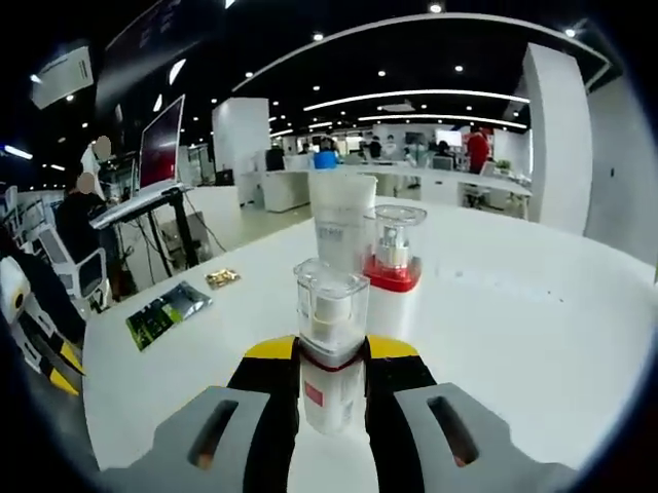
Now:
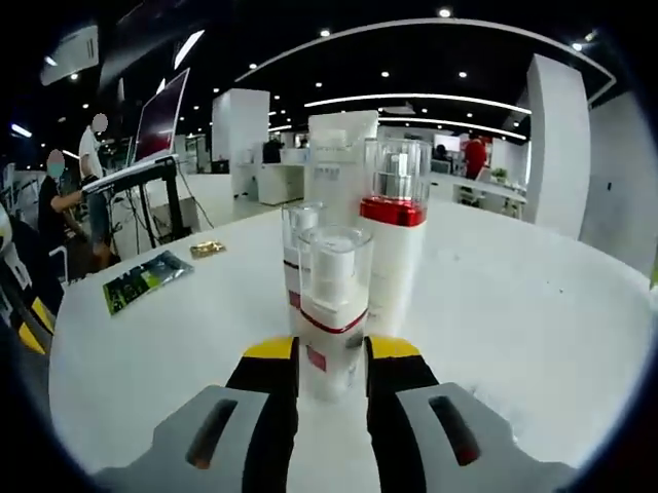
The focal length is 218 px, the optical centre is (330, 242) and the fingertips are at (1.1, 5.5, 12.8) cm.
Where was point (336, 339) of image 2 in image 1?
[332, 376]
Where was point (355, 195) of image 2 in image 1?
[357, 256]
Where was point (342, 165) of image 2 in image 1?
[345, 227]
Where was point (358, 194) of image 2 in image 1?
[360, 255]
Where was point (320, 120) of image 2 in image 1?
[322, 181]
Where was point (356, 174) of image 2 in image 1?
[357, 235]
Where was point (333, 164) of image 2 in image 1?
[337, 226]
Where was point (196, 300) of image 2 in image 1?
[219, 332]
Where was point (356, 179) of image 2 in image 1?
[357, 239]
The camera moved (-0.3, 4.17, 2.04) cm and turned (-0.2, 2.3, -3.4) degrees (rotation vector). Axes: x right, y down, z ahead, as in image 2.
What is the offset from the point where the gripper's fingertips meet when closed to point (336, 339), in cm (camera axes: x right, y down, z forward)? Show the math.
Match in image 1: (332, 376)
Lens distortion: too large to triangulate
Depth ≈ 9.5 cm
Right of the camera ≈ 0.2 cm
Down from the camera ≈ 4.6 cm
From the fingertips = (right, down, depth) − fingertips = (0.2, 4.6, 9.5) − (1.1, 5.5, 12.8) = (-0.9, -0.9, -3.3) cm
Is that point where the fingertips would close? maybe
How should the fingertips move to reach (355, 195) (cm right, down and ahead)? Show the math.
Match in image 1: (357, 256)
Lens distortion: small
Without the rotation = (357, 256) rotated by (0.2, -2.3, 3.4) degrees = (347, 256)
Shift in y = 256 − 195 = 61 px
Pixels from centre = 256 − 242 = 14 px
Depth = (focal length × move down − pixels from centre × move ahead) / shift = (218 × 4.17 − 14 × 2.04) / 61 = (909.06 − 28.56) / 61 = 880.5 / 61 = 14.4 cm
Right of the camera = (x − centre x) × depth / focal length = (355 − 330) × 14.4 / 218 = 1.7 cm
Down from the camera = (y − centre y) × depth / focal length = (195 − 242) × 14.4 / 218 = -3.1 cm
From the fingertips = (right, down, depth) − fingertips = (1.7, -3.1, 14.4) − (1.1, 5.5, 12.8) = (0.6, -8.6, 1.6) cm
Is that point where the fingertips would close? no
